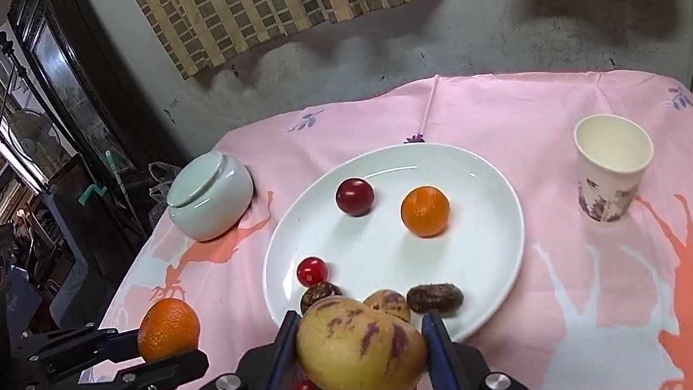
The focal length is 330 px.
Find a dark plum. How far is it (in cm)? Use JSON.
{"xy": [354, 196], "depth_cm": 35.0}
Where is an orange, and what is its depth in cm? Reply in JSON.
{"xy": [167, 331], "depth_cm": 15.4}
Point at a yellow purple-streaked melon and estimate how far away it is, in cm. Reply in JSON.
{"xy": [360, 359], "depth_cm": 9.6}
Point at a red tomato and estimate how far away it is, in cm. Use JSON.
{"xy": [312, 270], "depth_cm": 31.2}
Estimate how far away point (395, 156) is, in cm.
38.0
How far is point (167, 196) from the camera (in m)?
0.433
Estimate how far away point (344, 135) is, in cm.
47.8
